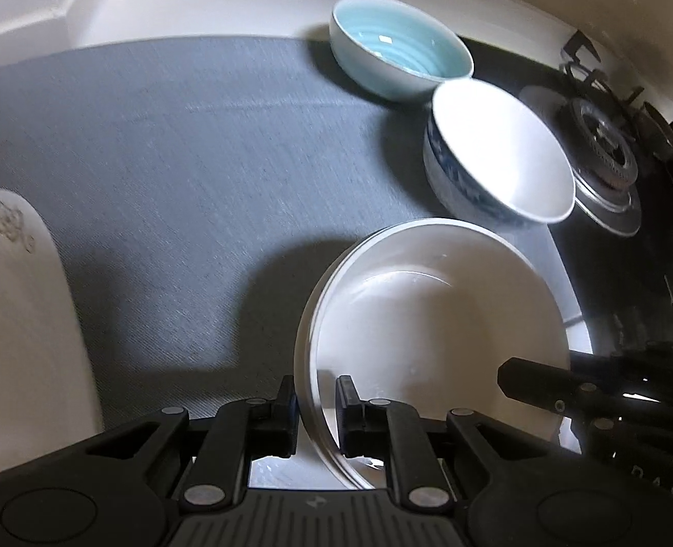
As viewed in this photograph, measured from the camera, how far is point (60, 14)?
19.2cm

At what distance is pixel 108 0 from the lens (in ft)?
0.900

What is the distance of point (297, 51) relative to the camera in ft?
0.932

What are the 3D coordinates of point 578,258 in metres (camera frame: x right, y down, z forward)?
(0.208, -0.015, 0.283)

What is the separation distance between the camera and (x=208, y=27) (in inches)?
11.10

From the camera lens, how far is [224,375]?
178 mm

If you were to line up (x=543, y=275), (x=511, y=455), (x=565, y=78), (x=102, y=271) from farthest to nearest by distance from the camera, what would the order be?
1. (x=565, y=78)
2. (x=543, y=275)
3. (x=102, y=271)
4. (x=511, y=455)

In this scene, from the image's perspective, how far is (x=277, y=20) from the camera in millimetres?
308

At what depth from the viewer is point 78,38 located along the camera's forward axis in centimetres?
23.2

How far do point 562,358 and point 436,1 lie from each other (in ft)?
1.557

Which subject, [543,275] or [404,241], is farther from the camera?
[543,275]

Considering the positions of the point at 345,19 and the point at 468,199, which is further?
the point at 345,19

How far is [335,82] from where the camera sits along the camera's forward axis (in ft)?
0.917

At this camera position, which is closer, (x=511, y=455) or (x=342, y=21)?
(x=511, y=455)

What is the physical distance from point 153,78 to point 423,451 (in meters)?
0.286

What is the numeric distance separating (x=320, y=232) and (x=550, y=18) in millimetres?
560

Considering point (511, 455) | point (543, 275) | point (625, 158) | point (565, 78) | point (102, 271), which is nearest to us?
point (511, 455)

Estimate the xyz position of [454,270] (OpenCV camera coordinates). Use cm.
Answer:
(5.5, -0.2, 17.4)

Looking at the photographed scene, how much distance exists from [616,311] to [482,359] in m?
0.208

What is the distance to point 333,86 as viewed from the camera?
27.7 cm

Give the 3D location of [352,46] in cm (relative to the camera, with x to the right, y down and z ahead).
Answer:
(1.3, -16.1, 23.8)

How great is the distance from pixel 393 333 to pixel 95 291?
6.03 inches

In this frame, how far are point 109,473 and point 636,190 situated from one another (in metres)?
0.551
